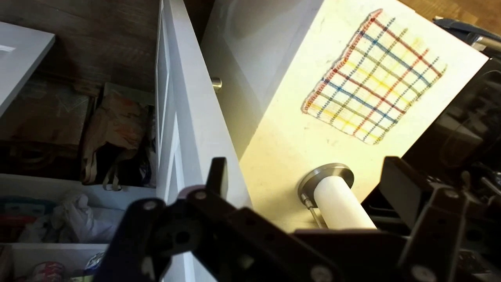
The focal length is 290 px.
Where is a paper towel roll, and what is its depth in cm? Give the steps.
Location: (345, 216)
Edges: (325, 220), (356, 199)
Size in the image = √((356 − 325)² + (220 − 199)²) = 37 px
Actual size ≈ 10.2 cm
Depth = focal length × actual size ÷ size in the image = 290 × 10.2 ÷ 37 = 79.9 cm
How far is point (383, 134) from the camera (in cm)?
76.7
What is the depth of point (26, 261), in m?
0.848
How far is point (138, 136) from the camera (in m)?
1.122
